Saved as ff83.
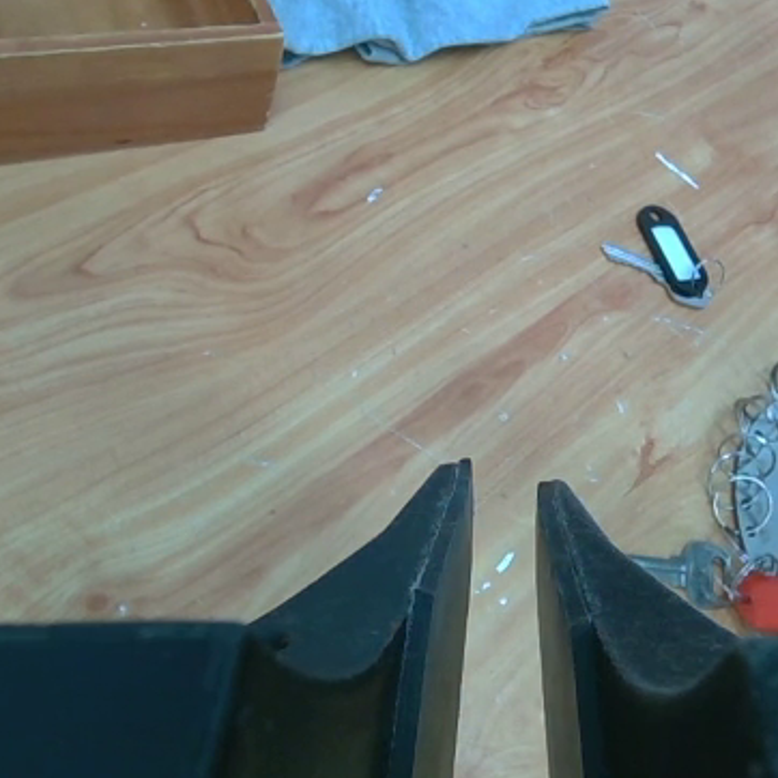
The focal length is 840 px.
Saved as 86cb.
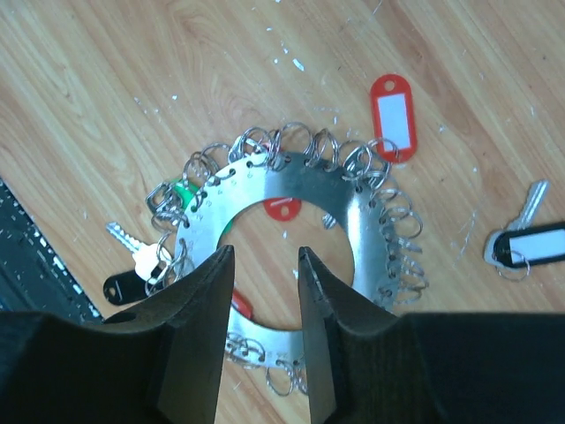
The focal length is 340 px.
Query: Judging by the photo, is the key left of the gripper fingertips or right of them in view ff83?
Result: right
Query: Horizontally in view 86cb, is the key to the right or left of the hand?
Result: left
